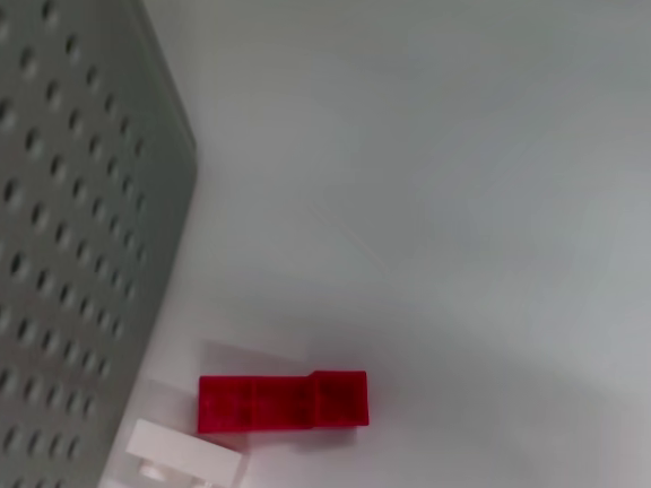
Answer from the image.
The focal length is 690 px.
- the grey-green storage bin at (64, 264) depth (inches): 5.6
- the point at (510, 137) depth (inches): 8.9
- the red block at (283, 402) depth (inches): 7.7
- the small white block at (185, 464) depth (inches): 7.3
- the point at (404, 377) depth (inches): 8.0
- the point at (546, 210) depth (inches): 8.5
